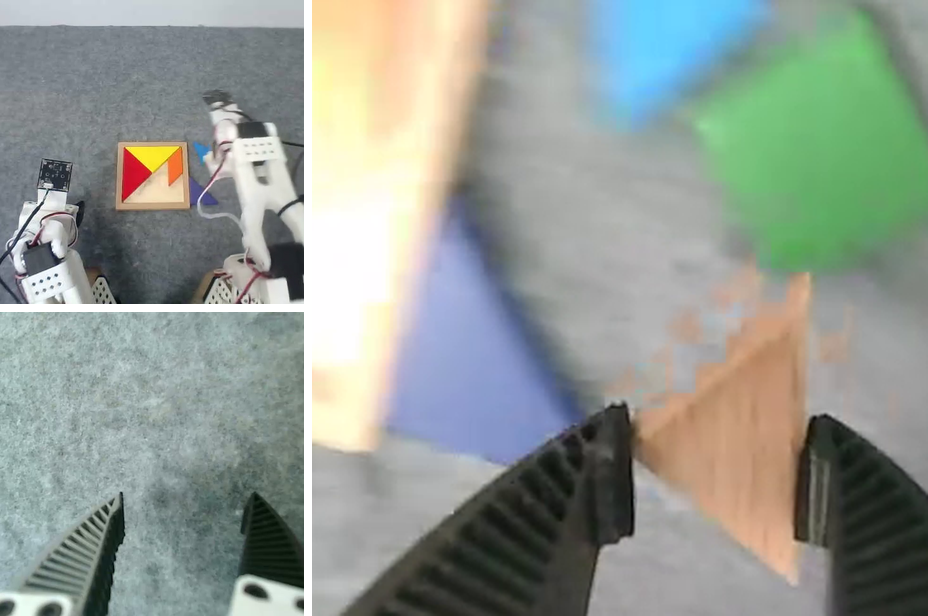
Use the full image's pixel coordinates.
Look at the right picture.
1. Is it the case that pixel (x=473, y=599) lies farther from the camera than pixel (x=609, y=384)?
Nope.
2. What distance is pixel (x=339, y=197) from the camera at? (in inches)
Its depth is about 6 inches.
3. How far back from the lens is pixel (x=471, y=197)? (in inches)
Depth: 6 inches.
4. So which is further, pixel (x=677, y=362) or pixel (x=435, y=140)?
Pixel (x=677, y=362), by depth.
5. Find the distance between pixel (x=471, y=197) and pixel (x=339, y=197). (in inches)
Just about 1 inch.
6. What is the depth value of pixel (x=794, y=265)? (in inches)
About 6 inches.
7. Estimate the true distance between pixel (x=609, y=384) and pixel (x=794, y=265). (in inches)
Roughly 2 inches.
